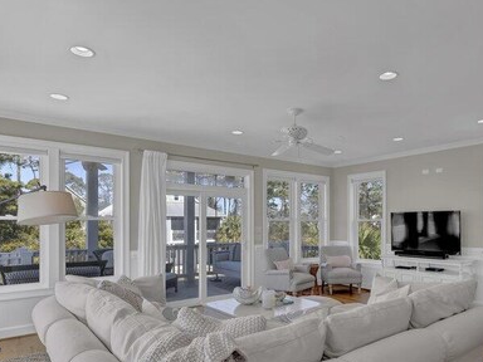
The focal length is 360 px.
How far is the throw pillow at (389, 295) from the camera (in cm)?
286.7
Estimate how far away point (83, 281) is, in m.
3.193
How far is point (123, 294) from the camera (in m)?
2.840
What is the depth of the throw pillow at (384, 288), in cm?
323.8
